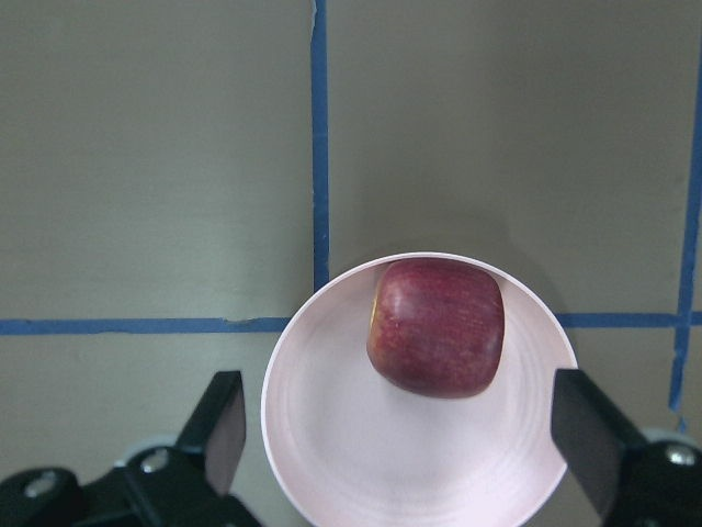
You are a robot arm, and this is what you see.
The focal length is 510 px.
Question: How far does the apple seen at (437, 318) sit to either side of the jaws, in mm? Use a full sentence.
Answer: The horizontal offset in the image from the tool tip to the apple seen at (437, 318) is 25 millimetres to the right.

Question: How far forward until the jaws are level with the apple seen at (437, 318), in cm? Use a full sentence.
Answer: Measured along the approach axis, the fingertips are short of the apple seen at (437, 318) by 9.8 centimetres.

